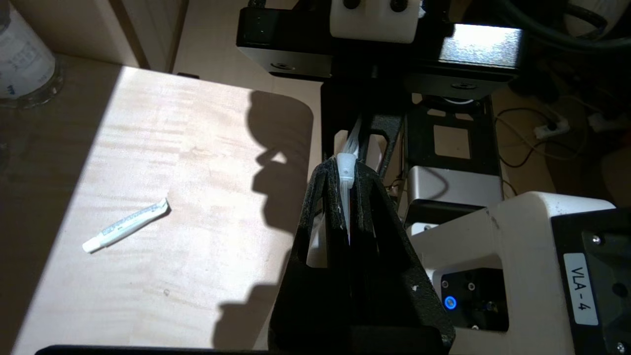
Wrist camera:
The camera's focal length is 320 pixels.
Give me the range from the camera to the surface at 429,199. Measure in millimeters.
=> The surface at 429,199 sits about 450 mm away.
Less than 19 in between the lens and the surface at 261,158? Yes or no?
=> Yes
